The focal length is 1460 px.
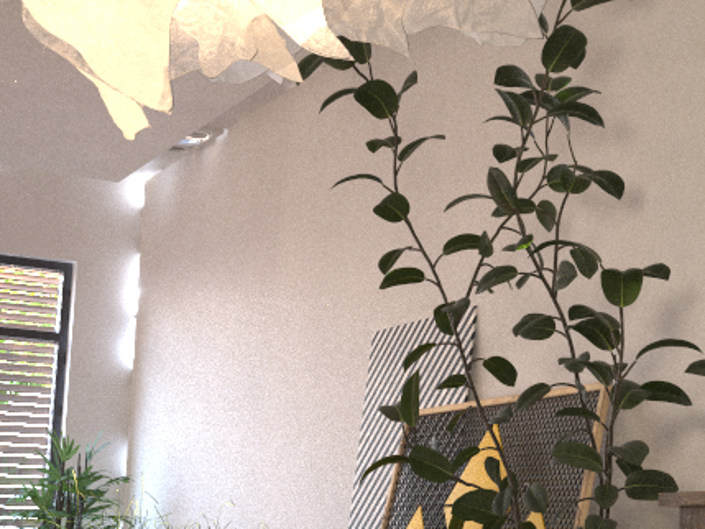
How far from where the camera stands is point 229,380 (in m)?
8.62

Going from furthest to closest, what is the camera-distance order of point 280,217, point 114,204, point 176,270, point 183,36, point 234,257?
1. point 114,204
2. point 176,270
3. point 234,257
4. point 280,217
5. point 183,36

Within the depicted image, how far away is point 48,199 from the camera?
10.2m

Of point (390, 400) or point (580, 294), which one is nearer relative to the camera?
point (580, 294)

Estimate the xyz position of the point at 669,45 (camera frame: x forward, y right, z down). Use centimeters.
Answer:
(514, 113, -78)

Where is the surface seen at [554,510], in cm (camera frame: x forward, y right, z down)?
(516, 72, 88)

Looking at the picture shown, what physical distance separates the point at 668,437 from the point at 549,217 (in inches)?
34.8

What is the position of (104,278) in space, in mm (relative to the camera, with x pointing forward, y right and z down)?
(10318, -1719, 100)

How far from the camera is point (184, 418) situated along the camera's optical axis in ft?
30.3

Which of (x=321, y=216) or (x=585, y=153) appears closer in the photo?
(x=585, y=153)

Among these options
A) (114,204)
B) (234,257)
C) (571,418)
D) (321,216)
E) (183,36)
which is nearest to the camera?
(183,36)

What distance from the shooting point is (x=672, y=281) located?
4.96m

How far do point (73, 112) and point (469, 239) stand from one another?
4.06 metres

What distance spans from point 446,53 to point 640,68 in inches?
60.4

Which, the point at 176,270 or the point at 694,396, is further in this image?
the point at 176,270

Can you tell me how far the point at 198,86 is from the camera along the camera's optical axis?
26.0 ft

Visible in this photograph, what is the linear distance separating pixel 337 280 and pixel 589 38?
2.28 meters

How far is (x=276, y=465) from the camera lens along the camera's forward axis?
7.85 metres

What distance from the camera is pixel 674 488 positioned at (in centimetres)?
422

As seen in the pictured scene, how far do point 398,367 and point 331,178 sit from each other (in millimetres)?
1395

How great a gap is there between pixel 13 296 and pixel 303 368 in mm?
3262

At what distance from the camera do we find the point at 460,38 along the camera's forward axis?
6556 millimetres

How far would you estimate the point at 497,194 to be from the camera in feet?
15.2
